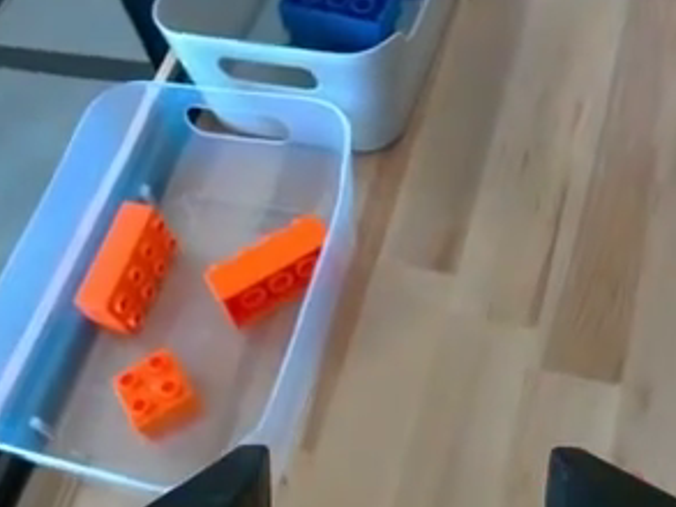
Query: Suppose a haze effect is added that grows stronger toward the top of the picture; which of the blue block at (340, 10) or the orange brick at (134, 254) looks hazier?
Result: The blue block.
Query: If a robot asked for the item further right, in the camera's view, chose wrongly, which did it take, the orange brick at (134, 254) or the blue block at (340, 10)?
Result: The orange brick.
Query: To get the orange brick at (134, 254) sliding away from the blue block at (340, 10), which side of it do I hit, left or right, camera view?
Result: Right.
